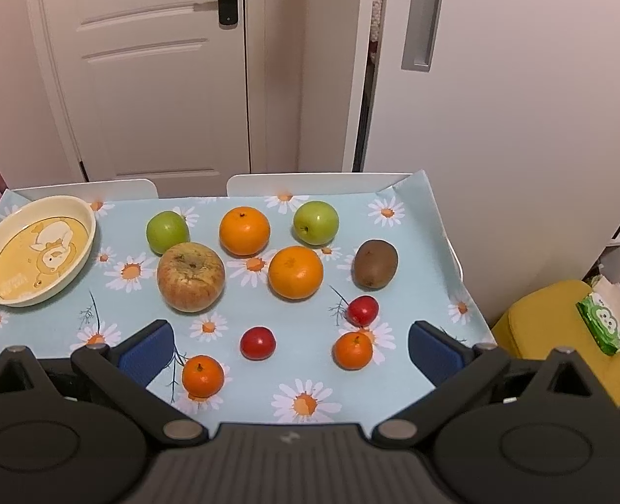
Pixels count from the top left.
By how much does the camera's distance to the yellow stool near column 564, row 338 exceed its distance to the kiwi near column 374, row 263? Answer in a sentence. -> The extra depth of the yellow stool near column 564, row 338 over the kiwi near column 374, row 263 is 339 millimeters.
Please determine how far apart the table near column 431, row 211 and the yellow stool near column 564, row 338 are. Answer in a sentence. -> The distance separating the table near column 431, row 211 and the yellow stool near column 564, row 338 is roughly 625 millimeters.
How far off is the table near column 431, row 211 from whoever took this picture? Answer in a sentence. -> The depth of the table near column 431, row 211 is 454 millimeters.
What's the distance from my viewpoint to the white door near column 156, row 58? Answer in a sentence. -> Along the camera's viewing axis, the white door near column 156, row 58 is 1085 millimeters out.
depth from camera for the large red-yellow apple near column 191, row 276
Answer in a sentence. -> The distance from the camera to the large red-yellow apple near column 191, row 276 comes out to 339 millimeters.
The point at column 115, row 408 and the point at column 388, row 229: which one is nearer to the camera? Answer in a sentence. -> Comparing the point at column 115, row 408 with the point at column 388, row 229, the nearer to the camera is the point at column 115, row 408.
What's nearer the camera in this picture, the point at column 230, row 138 or the point at column 280, row 342? Answer in a sentence. -> Between the point at column 230, row 138 and the point at column 280, row 342, the lens is nearest to the point at column 280, row 342.
Do you think the point at column 234, row 267 or the point at column 153, row 61 is closer to the camera? Answer in a sentence. -> Of the two, the point at column 234, row 267 and the point at column 153, row 61, the one nearest the camera is the point at column 234, row 267.
